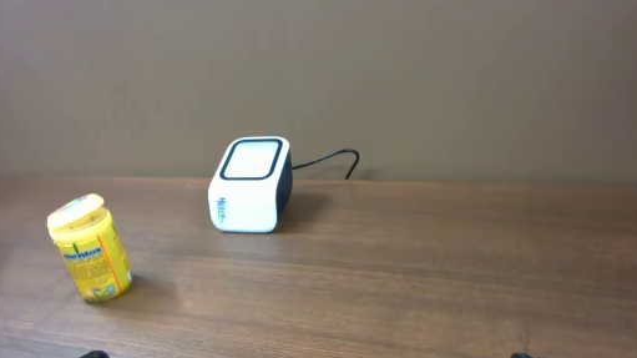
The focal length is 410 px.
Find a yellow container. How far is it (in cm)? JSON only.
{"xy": [81, 226], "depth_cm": 38.2}
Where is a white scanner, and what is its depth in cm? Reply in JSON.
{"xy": [253, 179], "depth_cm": 50.5}
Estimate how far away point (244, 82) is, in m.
0.617
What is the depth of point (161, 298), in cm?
41.3
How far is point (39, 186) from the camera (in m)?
0.757
